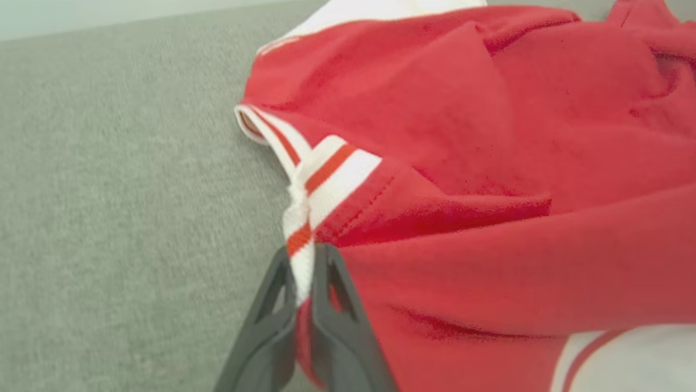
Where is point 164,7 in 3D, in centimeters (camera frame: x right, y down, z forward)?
(-19.1, -19.8, 43.3)

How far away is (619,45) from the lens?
0.201 m

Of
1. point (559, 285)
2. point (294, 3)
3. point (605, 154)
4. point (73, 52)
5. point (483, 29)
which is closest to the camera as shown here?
point (559, 285)

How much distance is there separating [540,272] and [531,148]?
0.065m

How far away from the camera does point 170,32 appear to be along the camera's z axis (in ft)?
0.859

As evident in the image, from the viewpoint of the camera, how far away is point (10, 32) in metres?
0.383

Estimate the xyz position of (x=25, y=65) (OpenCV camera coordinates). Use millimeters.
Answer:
(-186, -76, 226)

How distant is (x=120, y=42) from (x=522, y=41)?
221 millimetres

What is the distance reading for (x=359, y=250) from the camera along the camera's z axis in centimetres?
12.9

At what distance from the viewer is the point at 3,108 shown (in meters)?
0.194

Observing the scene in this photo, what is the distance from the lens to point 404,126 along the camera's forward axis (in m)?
0.175

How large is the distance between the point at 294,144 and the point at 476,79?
0.252ft

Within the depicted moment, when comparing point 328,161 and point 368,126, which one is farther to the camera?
point 368,126

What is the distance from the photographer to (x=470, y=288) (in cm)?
12.8

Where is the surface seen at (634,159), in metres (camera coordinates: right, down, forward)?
(0.110, -0.014, 0.176)

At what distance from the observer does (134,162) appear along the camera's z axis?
172 mm

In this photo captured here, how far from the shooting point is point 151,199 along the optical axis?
0.159 meters

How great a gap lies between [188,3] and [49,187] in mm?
348

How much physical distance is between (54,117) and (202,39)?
0.100m

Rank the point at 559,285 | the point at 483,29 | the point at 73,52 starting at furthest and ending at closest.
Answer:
1. the point at 73,52
2. the point at 483,29
3. the point at 559,285

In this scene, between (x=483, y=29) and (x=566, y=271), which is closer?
(x=566, y=271)

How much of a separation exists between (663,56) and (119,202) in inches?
9.85

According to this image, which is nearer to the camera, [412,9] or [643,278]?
[643,278]
